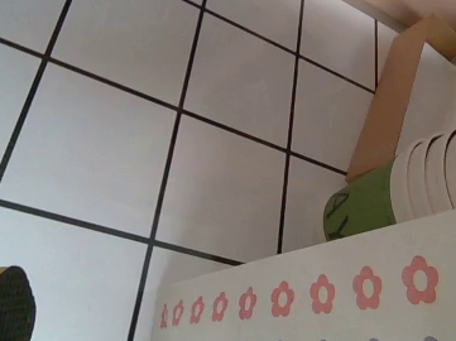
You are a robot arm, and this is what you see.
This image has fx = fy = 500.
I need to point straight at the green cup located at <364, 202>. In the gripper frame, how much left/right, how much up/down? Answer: The sideways and vertical offset from the gripper's axis to the green cup located at <364, 202> is 6.6 cm to the right and 14.3 cm down.
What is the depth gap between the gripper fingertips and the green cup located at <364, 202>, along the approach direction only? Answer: 21.9 cm in the pointing direction.
